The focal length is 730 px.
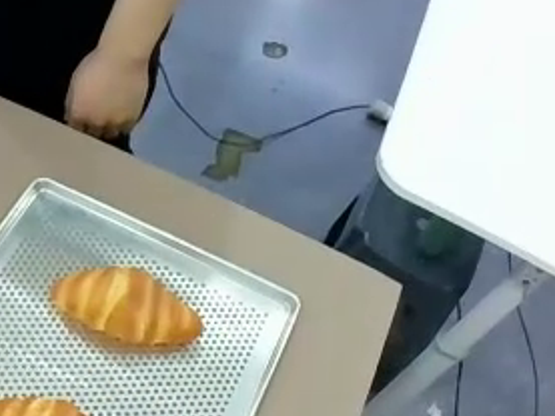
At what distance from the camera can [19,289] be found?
0.665 metres

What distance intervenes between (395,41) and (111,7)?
1807 mm

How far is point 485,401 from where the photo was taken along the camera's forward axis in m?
1.767

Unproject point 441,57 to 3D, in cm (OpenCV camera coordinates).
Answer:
(24.7, -22.6, 105.2)

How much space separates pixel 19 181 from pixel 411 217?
2.986 ft

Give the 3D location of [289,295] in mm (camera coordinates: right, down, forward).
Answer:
(13, 87, 728)

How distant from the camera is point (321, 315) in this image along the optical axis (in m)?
0.740

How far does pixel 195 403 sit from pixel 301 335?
13.3cm

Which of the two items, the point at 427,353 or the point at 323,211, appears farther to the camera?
the point at 323,211

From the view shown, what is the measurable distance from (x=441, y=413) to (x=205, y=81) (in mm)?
1161

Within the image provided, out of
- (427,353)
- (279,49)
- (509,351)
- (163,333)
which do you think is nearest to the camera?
(163,333)

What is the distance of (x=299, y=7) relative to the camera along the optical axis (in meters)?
2.472

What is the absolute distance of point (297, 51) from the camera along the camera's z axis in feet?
7.643

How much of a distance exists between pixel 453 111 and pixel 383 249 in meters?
0.464

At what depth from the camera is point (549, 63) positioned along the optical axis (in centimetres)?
113.1

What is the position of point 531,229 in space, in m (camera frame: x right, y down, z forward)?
(0.328, 0.022, 0.898)

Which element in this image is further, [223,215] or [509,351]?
[509,351]

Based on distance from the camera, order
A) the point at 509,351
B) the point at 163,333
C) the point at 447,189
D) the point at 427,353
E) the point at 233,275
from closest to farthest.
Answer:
the point at 163,333 → the point at 233,275 → the point at 447,189 → the point at 427,353 → the point at 509,351

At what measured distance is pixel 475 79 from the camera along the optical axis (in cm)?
104.5

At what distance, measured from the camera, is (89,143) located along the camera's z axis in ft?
2.585

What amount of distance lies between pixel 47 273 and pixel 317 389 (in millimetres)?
288

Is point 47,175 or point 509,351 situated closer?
point 47,175

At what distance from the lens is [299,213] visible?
196.9 centimetres
